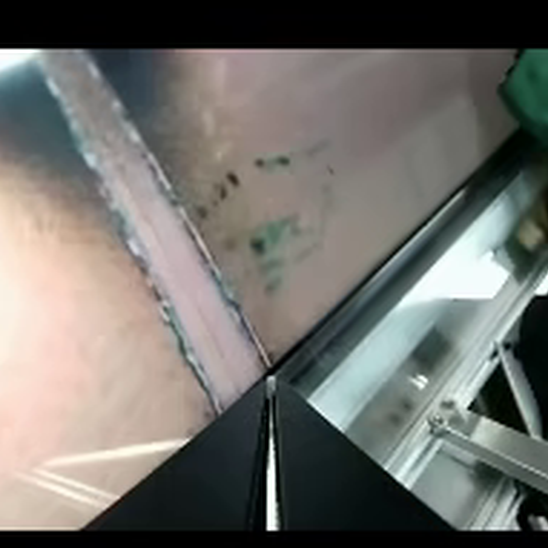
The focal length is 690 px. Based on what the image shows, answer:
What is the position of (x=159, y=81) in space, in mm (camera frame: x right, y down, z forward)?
(-70, -118, 427)

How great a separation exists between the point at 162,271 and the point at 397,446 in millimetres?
255

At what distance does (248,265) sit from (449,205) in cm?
26.2

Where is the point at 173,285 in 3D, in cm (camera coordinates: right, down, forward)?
(-6.2, 0.7, 42.5)

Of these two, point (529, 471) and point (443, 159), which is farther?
point (443, 159)

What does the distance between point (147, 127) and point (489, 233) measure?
1.254ft

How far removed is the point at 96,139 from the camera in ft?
1.297

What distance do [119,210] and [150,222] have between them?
0.072 ft

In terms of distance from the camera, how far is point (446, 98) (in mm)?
646

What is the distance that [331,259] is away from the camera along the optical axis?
52.9 centimetres

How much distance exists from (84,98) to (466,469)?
0.447 m

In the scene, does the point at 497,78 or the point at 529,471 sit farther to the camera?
the point at 497,78

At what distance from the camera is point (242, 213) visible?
18.42 inches

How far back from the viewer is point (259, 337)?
474mm

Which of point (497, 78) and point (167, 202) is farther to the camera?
point (497, 78)

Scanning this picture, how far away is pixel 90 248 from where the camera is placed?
38.8 cm

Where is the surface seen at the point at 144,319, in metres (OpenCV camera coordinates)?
(-0.077, 0.027, 0.410)

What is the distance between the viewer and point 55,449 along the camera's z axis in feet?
1.201

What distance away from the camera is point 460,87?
0.662 metres

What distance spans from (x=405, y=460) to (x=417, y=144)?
27.1 cm

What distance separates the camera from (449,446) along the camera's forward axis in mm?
567
